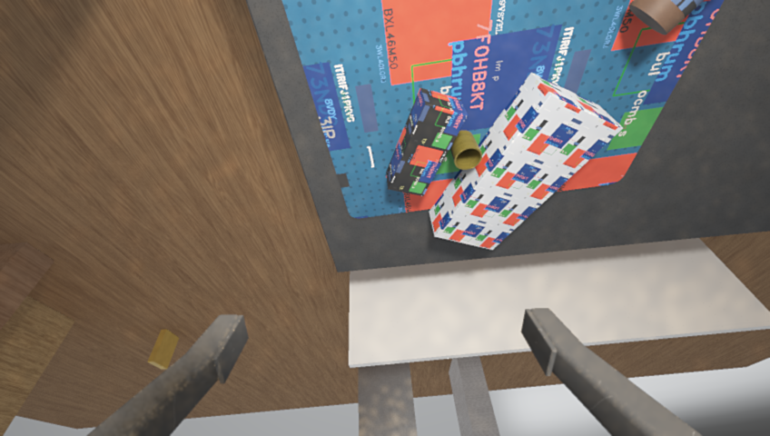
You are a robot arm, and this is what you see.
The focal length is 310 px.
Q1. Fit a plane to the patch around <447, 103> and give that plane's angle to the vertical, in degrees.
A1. 0

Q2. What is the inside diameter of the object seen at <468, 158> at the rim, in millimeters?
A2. 30

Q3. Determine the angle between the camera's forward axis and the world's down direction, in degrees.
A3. 48

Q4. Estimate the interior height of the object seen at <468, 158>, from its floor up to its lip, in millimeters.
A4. 34

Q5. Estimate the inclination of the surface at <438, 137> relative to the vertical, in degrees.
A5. 90

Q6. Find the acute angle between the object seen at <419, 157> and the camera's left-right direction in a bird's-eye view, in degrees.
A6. 72

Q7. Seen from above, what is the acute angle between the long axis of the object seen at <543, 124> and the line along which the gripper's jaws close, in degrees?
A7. 67

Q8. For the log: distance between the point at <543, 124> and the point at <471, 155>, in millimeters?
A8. 90

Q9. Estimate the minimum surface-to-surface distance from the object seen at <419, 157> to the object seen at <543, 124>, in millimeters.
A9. 46

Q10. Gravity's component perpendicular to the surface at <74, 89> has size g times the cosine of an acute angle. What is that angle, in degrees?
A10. 0

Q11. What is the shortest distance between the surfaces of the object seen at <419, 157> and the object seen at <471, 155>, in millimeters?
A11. 11

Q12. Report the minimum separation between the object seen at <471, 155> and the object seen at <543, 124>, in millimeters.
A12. 8

